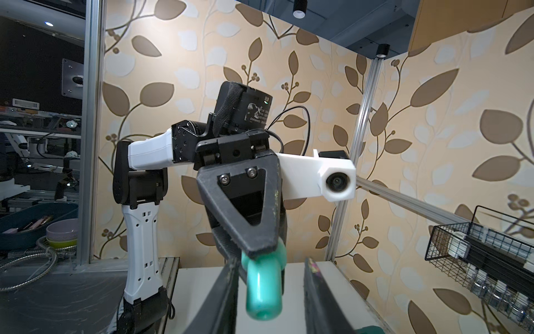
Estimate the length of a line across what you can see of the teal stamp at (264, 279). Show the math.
Real size ≈ 1.9 cm
Edges: (245, 282), (281, 278)
Size in pixels = √((281 - 245)² + (282 - 278)²) = 36 px
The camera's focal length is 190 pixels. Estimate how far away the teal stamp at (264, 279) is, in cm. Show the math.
Depth = focal length · real size / size in pixels = 190 · 1.9 / 36 = 10.0 cm
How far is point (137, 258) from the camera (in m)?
0.416
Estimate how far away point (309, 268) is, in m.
0.084
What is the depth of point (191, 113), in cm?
70.3
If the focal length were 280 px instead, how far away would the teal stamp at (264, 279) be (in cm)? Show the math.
Depth = focal length · real size / size in pixels = 280 · 1.9 / 36 = 14.8 cm
